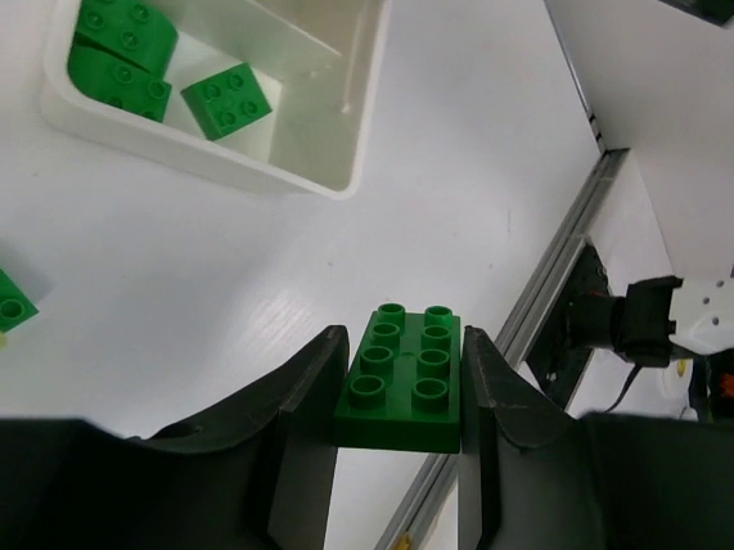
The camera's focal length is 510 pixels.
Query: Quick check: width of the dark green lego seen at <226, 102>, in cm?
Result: approximately 4.3 cm
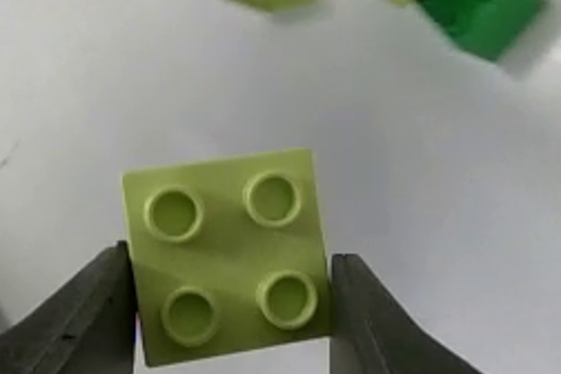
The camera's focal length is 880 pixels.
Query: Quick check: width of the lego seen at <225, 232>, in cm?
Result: approximately 3.0 cm
